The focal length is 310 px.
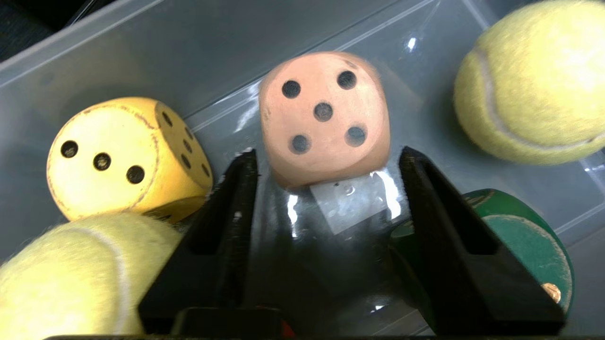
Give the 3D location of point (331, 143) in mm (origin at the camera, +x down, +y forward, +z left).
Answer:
(-11, 120, -11)

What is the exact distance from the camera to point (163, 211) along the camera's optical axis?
13.3 centimetres

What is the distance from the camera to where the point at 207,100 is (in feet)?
0.58

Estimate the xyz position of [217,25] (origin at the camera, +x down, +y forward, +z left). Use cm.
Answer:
(-6.5, 13.7, 3.8)

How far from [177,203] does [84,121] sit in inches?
2.02

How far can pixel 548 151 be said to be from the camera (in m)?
0.12

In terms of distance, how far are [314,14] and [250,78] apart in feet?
0.16

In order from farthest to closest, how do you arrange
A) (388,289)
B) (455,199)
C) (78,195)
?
1. (388,289)
2. (78,195)
3. (455,199)

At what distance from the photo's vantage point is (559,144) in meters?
0.12

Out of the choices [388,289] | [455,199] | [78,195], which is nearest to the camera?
[455,199]

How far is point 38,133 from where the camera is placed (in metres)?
0.14

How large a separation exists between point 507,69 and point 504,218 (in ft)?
0.18

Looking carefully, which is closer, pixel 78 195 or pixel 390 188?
pixel 78 195

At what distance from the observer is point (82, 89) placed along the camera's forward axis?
0.432ft

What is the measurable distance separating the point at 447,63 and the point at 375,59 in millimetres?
41

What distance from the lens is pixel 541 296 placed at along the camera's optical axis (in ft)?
0.24

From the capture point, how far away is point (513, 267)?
80 mm

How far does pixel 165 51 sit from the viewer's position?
0.14 metres

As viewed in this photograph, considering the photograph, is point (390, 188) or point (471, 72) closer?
point (471, 72)

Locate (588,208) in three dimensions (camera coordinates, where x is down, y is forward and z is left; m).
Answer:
(0.020, 0.167, -0.156)

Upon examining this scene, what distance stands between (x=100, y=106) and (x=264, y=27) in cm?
8.3

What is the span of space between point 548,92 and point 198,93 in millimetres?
158

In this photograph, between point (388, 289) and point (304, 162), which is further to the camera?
point (388, 289)
